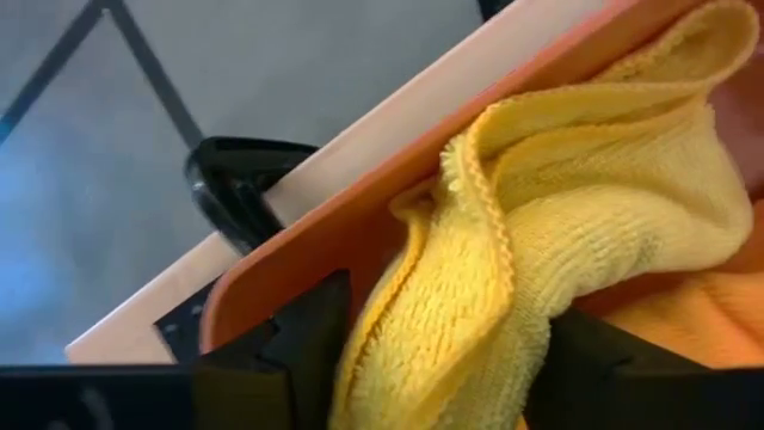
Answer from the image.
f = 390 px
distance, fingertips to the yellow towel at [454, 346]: 4 cm
